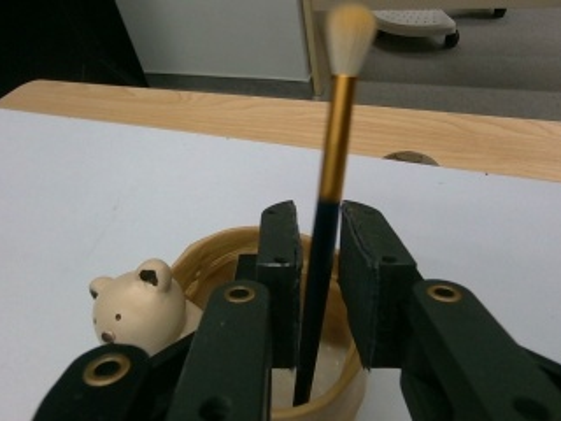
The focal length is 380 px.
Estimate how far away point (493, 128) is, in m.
0.31
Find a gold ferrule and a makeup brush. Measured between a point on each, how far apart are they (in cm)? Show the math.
Gold ferrule: at (344, 90), depth: about 8.4 cm
Makeup brush: at (351, 21), depth: about 7.8 cm
Difference across the image: about 1.2 cm
Depth difference = 8.4 - 7.8 = 0.6 cm
Straight-line distance = sqrt(difference across the image^2 + depth difference^2) = sqrt(1.2^2 + 0.6^2) = 1.3 cm
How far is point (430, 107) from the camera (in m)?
1.34
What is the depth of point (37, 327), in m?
0.23
